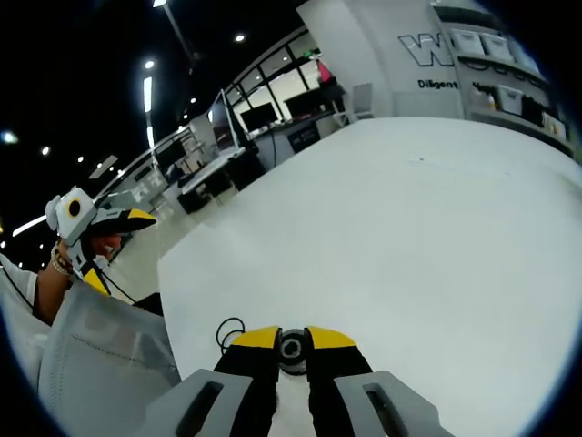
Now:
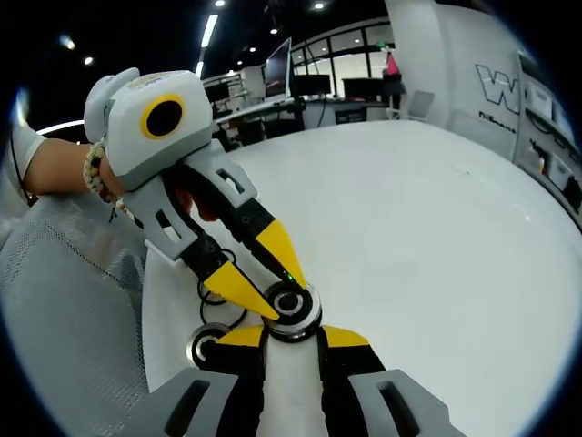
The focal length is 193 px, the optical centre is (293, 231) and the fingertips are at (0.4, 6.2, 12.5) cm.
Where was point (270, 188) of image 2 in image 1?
[253, 240]
